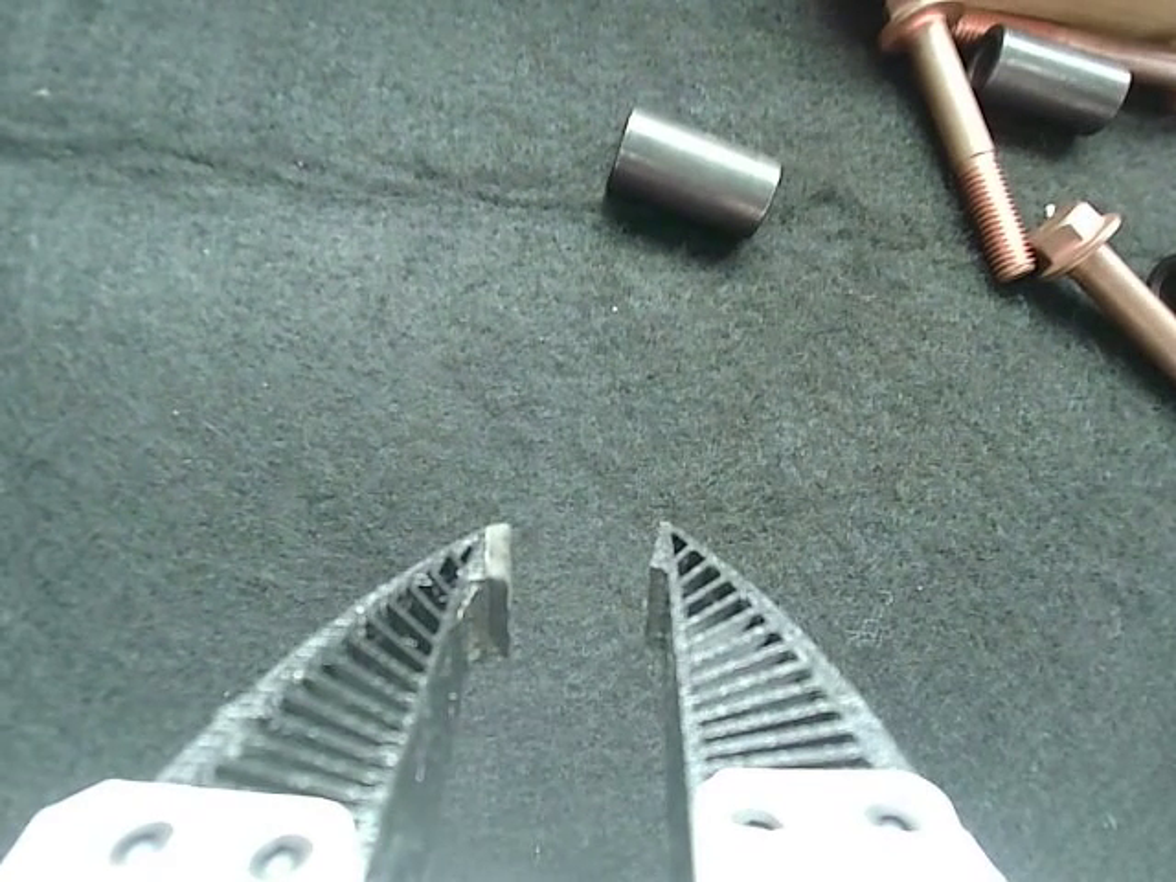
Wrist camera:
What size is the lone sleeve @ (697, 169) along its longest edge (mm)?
33 mm, roughly.
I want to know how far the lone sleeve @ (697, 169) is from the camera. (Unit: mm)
Estimated at 168 mm.
